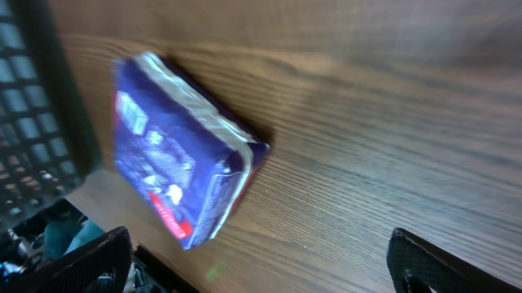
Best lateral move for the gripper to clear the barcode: right.
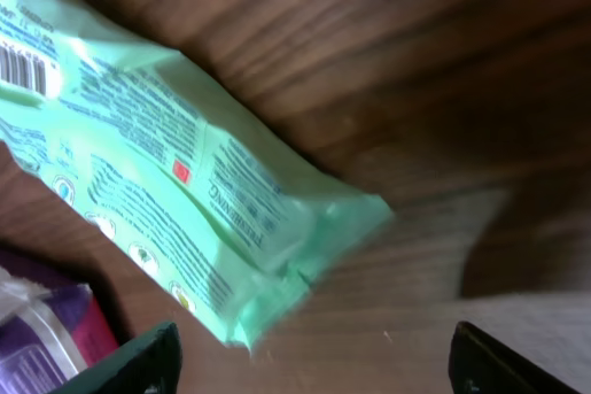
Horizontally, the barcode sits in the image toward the left.
